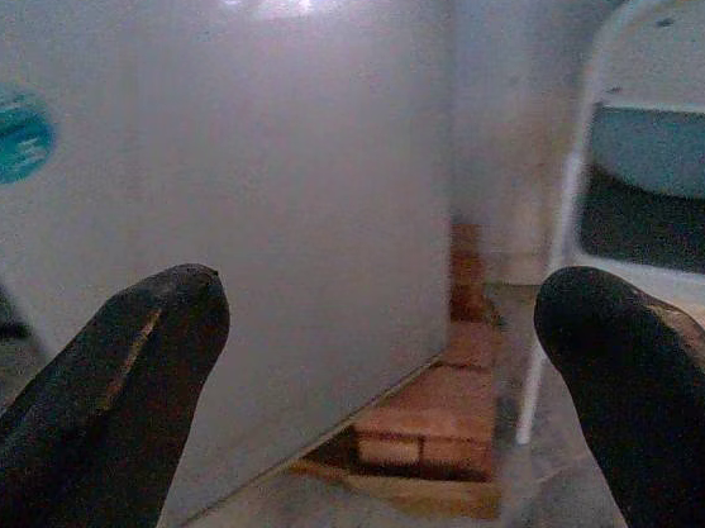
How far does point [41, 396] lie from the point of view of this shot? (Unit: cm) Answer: 6.3cm
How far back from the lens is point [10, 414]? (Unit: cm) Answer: 6.3cm
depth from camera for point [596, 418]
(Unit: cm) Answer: 8.8cm
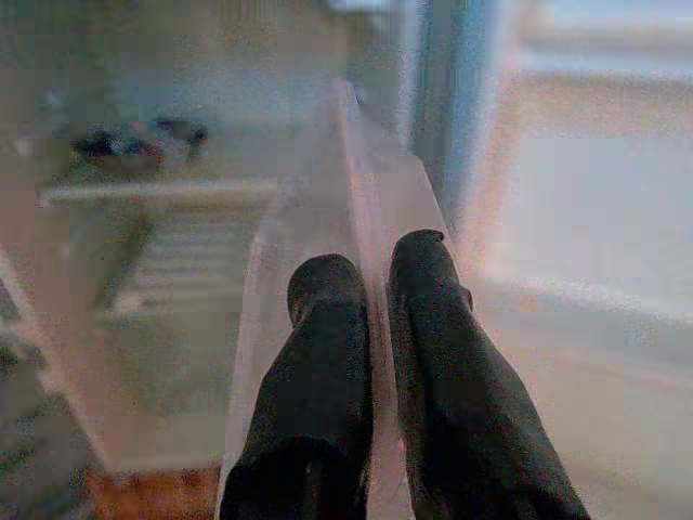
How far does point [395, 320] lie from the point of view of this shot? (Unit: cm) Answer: 8.0cm
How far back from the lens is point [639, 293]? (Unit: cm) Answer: 29.5cm
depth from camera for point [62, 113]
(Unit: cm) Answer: 52.6cm
